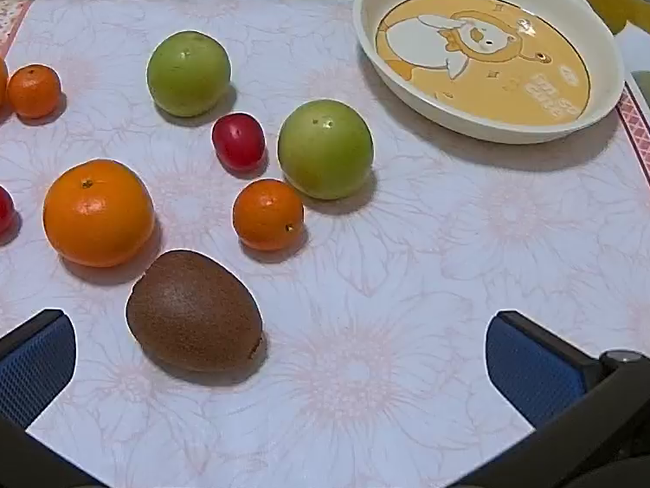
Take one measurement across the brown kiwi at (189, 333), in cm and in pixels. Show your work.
Actual size ≈ 5.6 cm
Opposite edges: (161, 368), (236, 277)
Size in the image = sqrt((236 - 161)^2 + (368 - 277)^2) = 118 px
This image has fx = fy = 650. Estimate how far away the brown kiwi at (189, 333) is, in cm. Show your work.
Depth = focal length * actual size / size in the image = 650 * 5.6 / 118 = 30.8 cm
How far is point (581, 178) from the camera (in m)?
0.386
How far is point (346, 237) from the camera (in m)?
0.355
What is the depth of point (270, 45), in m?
0.461
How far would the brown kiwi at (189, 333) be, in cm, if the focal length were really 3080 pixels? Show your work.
Depth = focal length * actual size / size in the image = 3080 * 5.6 / 118 = 146.2 cm
